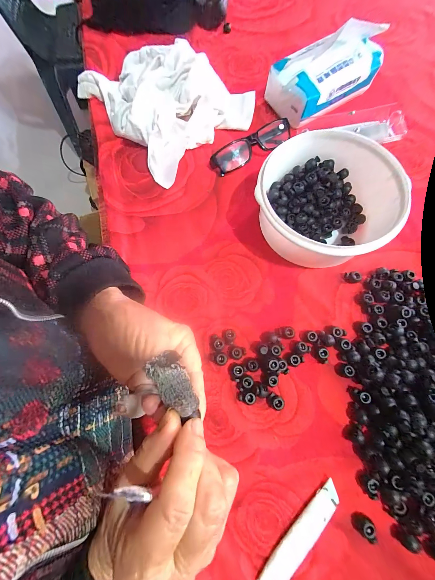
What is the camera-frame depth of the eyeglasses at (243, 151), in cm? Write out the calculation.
Edges: (211, 167), (289, 125)
True span parallel to the image plane: about 13.8 cm
Span in the image = sqrt((289 - 211)^2 + (167 - 125)^2) = 89 px
Focal length: about 230 px
Depth = focal length * true span / span in the image = 230 * 13.8 / 89 = 35.7 cm
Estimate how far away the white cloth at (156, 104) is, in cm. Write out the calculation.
Edges: (80, 73), (175, 179)
True span parallel to the image plane: about 23.1 cm
Span in the image = sqrt((175 - 80)^2 + (179 - 73)^2) = 142 px
Depth = focal length * true span / span in the image = 230 * 23.1 / 142 = 37.4 cm
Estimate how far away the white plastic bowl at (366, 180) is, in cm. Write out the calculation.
Edges: (254, 196), (411, 196)
True span parallel to the image plane: about 20.1 cm
Span in the image = 411 - 254 = 157 px
Depth = focal length * true span / span in the image = 230 * 20.1 / 157 = 29.4 cm
